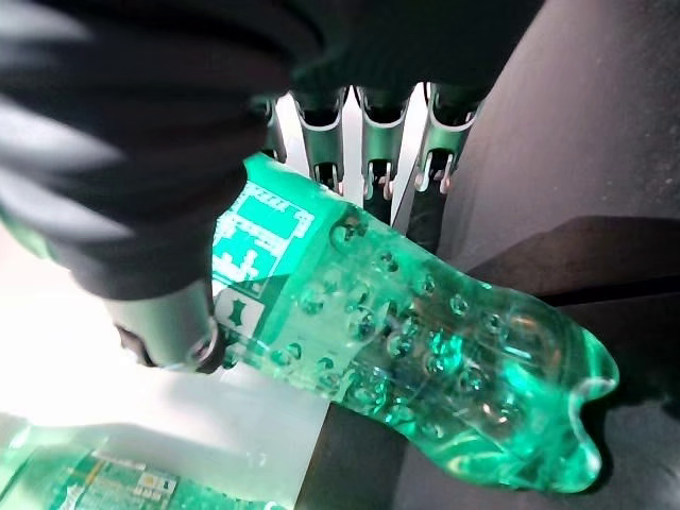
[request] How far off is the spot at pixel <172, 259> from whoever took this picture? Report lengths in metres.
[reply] 0.065 m
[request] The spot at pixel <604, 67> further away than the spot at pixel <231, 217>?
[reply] Yes
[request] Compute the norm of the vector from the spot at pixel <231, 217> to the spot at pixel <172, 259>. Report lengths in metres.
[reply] 0.041 m
